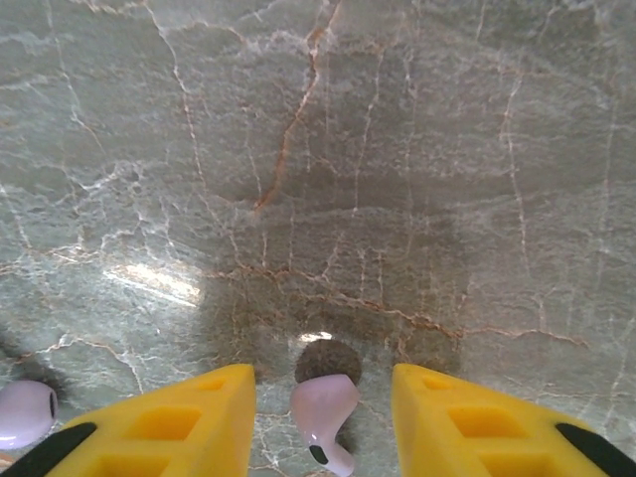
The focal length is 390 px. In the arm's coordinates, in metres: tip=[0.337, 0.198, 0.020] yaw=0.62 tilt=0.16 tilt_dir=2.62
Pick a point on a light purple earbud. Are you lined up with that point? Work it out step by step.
Light purple earbud: at (27, 401)
Going straight down, the gripper lands at: (323, 381)
Gap right in the picture ≈ -0.072 m
Gap up in the picture ≈ -0.005 m
Picture right, in the arm's axes = (cos(yaw), sin(yaw)) = (cos(0.62), sin(0.62)) = (0.814, 0.581)
Picture up, in the arm's axes = (-sin(yaw), cos(yaw)) = (-0.581, 0.814)
Move = gap right · picture right + gap up · picture up = -0.072 · (0.814, 0.581) + (-0.005) · (-0.581, 0.814) = (-0.056, -0.046) m
Goal = tip + move = (0.337, 0.198) + (-0.056, -0.046) = (0.281, 0.152) m
Length of the move = √((-0.056)² + (-0.046)²) = 0.072 m
Lined up (within 0.02 m)? 0.072 ≥ 0.02, so no
